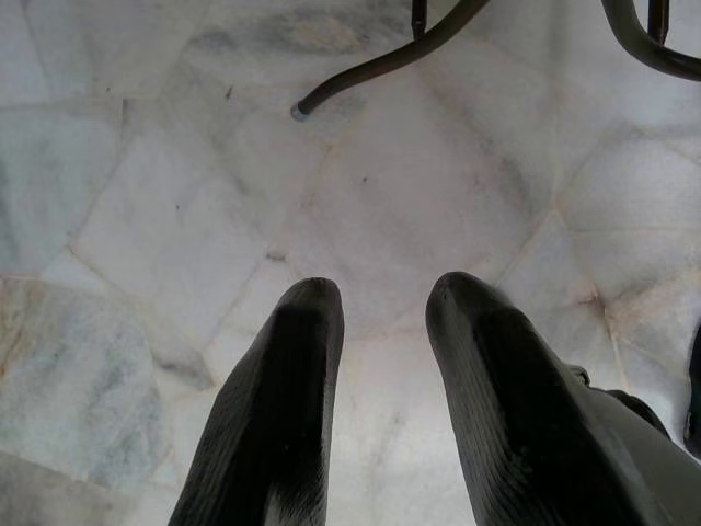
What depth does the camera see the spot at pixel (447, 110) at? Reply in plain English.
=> Close to 26 inches.
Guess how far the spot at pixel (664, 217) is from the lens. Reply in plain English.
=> Roughly 23 inches.
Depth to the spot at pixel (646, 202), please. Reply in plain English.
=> About 24 inches.
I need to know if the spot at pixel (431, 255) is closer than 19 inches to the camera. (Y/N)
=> N
